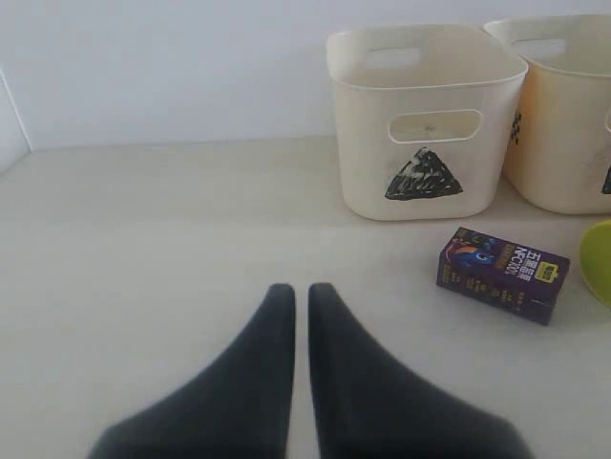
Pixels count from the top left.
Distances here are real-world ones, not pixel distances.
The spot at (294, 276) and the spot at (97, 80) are 44.8 cm apart.
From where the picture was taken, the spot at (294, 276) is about 42.8 cm away.
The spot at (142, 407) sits 32.4 cm from the camera.
